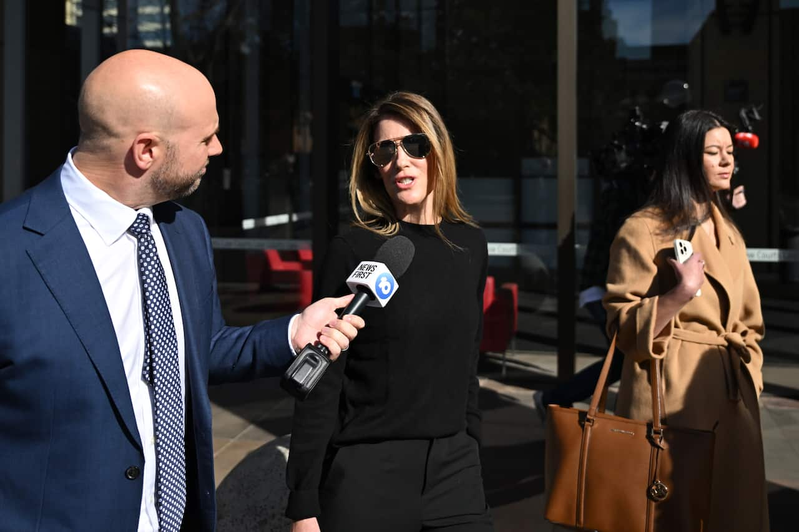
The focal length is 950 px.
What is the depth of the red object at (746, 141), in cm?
617.2
